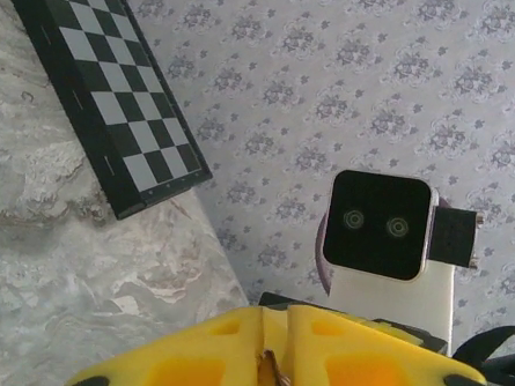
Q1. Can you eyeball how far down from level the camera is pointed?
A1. ~21°.

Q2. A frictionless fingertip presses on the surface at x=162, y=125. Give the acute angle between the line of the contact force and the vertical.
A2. ~0°.

